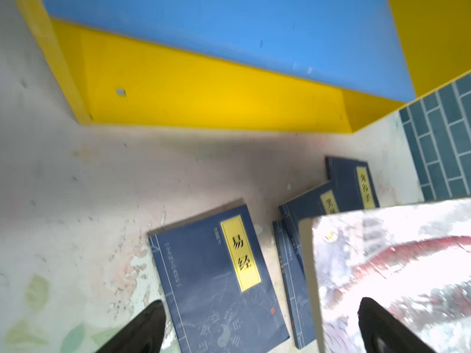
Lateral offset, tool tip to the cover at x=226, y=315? Something like 4.4 cm to the left.
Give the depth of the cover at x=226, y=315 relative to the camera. The depth is 24.5 cm.
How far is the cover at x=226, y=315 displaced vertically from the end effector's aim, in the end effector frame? I'd say 15.3 cm down.
